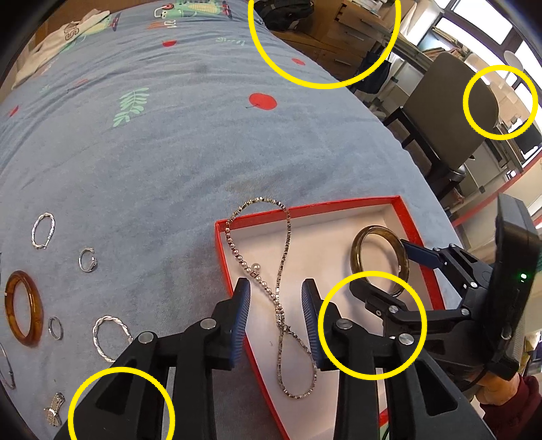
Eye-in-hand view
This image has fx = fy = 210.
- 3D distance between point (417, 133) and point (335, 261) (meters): 0.92
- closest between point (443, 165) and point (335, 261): point (335, 261)
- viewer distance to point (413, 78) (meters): 1.00
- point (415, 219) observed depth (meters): 0.25
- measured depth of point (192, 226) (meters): 0.17
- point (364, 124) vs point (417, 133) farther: point (417, 133)
